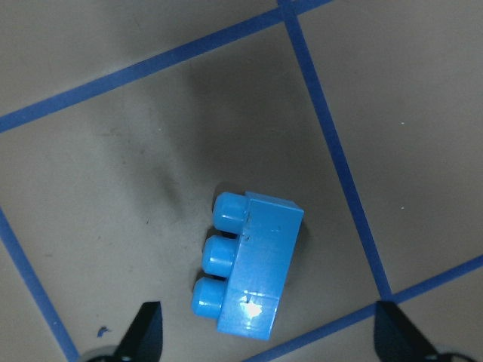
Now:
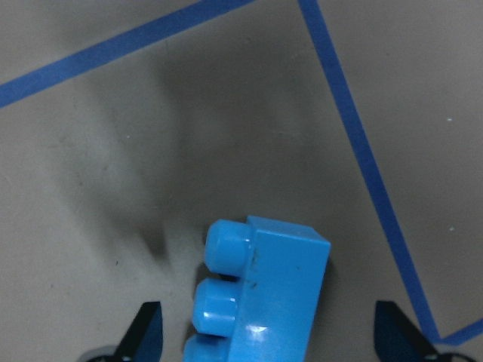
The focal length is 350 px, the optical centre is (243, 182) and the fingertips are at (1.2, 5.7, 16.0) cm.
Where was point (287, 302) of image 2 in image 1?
[270, 252]
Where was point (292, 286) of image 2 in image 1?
[274, 241]
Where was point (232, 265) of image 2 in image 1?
[232, 226]
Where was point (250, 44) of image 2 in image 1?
[252, 63]
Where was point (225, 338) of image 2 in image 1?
[224, 278]
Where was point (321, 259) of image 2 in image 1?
[296, 222]
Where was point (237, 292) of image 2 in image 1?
[235, 245]
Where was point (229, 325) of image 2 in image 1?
[227, 268]
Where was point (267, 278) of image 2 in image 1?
[257, 235]
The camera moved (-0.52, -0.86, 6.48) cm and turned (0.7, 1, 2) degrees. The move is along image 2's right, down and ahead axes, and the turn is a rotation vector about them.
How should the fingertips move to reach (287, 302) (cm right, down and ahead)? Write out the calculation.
In image 1: (270, 252)
Lens distortion: small
With the camera's turn undone = (270, 252) rotated by (-0.7, -1, -2) degrees = (266, 255)
Disparity in y = 255 - 302 = -47 px
Pixels from centre = 255 - 182 = 73 px
Depth = (focal length * move down - pixels from centre * move ahead) / disparity = (350 * (-0.86) - 73 * 6.48) / (-47) = (-301 - 473.04) / (-47) = -774.04 / (-47) = 16.5 cm
Right of the camera = (x - centre x) * depth / focal length = (287 - 243) * 16.5 / 350 = 2.1 cm
Down from the camera = (y - centre y) * depth / focal length = (302 - 182) * 16.5 / 350 = 5.7 cm
From the fingertips = (right, down, depth) - fingertips = (2.1, 5.7, 16.5) - (1.2, 5.7, 16.0) = (0.9, 0.0, 0.5) cm
Between the fingers? yes
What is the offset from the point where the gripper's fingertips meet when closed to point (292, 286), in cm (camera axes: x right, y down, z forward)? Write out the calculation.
In image 1: (274, 241)
Lens distortion: small
With the camera's turn undone = (274, 241) rotated by (-0.7, -1, -2) degrees = (270, 244)
Disparity in y = 244 - 286 = -42 px
Pixels from centre = 244 - 182 = 62 px
Depth = (focal length * move down - pixels from centre * move ahead) / disparity = (350 * (-0.86) - 62 * 6.48) / (-42) = (-301 - 401.76) / (-42) = -702.76 / (-42) = 16.7 cm
Right of the camera = (x - centre x) * depth / focal length = (292 - 243) * 16.7 / 350 = 2.3 cm
Down from the camera = (y - centre y) * depth / focal length = (286 - 182) * 16.7 / 350 = 5.0 cm
From the fingertips = (right, down, depth) - fingertips = (2.3, 5.0, 16.7) - (1.2, 5.7, 16.0) = (1.1, -0.7, 0.7) cm
Between the fingers? maybe
